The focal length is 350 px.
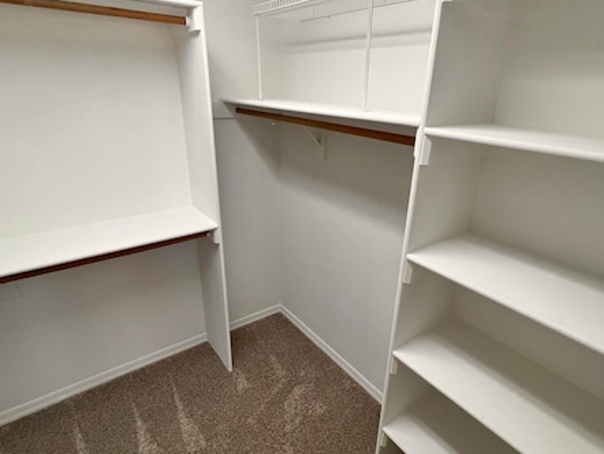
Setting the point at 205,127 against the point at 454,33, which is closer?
the point at 454,33

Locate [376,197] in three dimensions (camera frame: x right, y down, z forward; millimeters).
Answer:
(376, -145, 1696)

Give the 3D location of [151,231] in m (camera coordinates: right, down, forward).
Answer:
(-0.74, 0.03, 1.75)

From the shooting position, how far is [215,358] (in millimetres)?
2285

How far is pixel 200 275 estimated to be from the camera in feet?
7.47

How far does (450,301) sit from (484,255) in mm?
353

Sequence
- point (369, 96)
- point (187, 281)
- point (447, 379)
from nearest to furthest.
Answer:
point (447, 379) < point (369, 96) < point (187, 281)

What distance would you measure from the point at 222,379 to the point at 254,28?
6.89 ft

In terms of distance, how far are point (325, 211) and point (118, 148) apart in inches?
45.1

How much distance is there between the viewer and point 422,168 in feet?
3.36

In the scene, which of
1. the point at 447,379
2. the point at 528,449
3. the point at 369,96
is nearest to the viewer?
the point at 528,449

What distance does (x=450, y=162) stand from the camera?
1.08 m

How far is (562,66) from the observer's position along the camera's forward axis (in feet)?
3.08

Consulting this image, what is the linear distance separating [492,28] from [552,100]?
0.28 metres

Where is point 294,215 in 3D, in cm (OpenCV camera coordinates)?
(-4, -8, 236)

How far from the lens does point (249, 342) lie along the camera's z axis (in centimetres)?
242

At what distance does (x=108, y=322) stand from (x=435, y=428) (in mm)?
1806

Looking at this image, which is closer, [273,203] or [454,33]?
[454,33]

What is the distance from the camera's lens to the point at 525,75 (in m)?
1.03

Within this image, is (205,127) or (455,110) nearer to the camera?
(455,110)

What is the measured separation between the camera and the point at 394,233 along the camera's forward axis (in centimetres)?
164

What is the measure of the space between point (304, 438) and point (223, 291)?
0.86m

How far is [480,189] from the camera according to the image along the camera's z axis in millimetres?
1217
